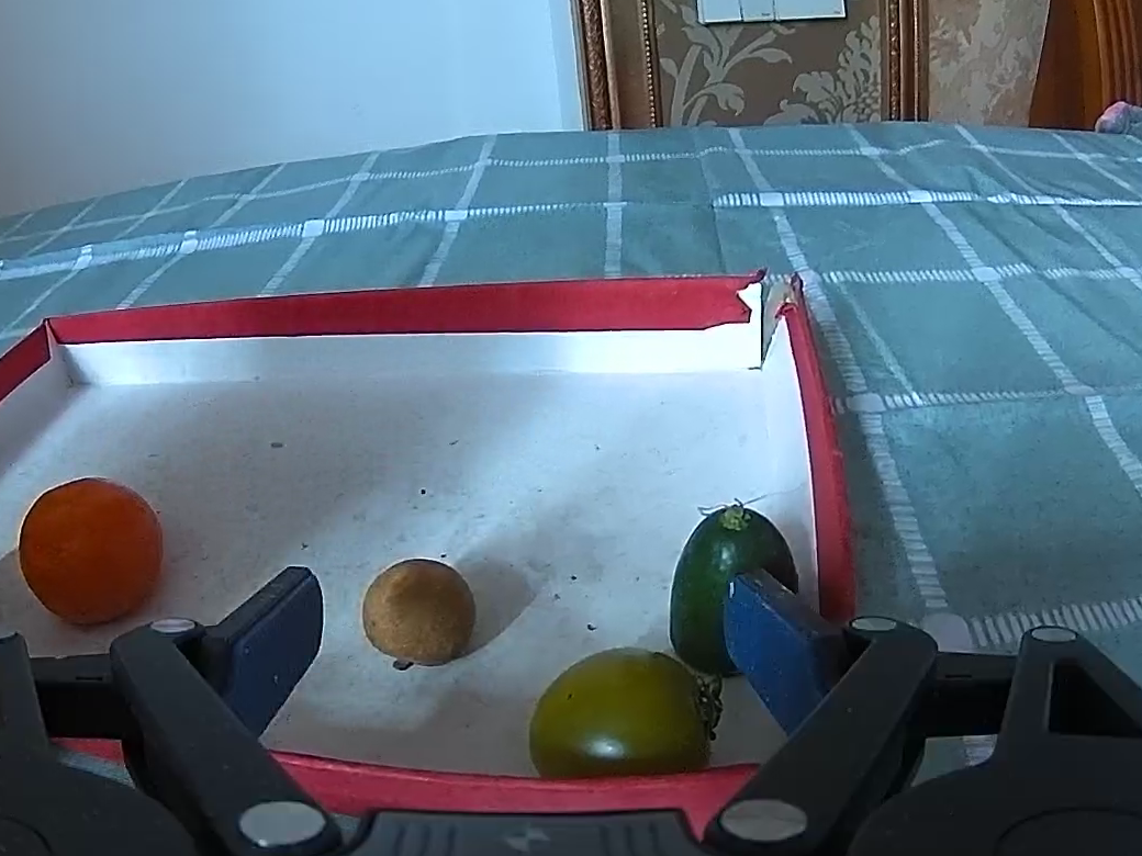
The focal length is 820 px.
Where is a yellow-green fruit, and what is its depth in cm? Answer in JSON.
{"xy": [620, 711], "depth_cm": 14.4}
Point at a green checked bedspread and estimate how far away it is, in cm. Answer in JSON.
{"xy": [1084, 429], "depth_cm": 23.8}
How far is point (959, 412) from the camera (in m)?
0.258
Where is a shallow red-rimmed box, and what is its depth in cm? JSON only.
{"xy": [547, 439], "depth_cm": 27.0}
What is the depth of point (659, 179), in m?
0.492
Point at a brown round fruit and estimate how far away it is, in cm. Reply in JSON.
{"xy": [420, 612], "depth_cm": 18.5}
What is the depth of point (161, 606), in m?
0.219
